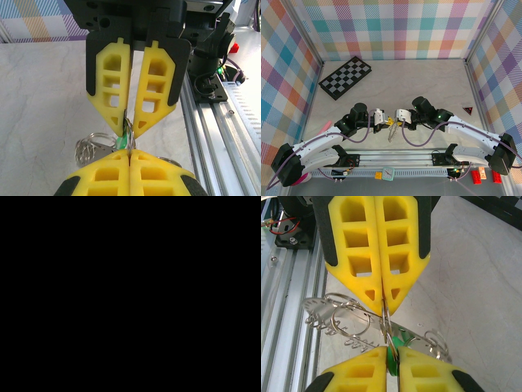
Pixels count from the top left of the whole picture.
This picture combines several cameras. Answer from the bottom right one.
In a straight line, how far is the key seen at [391, 360] from the fingertips? I need it in centimetres. Round it.
=> 1 centimeter
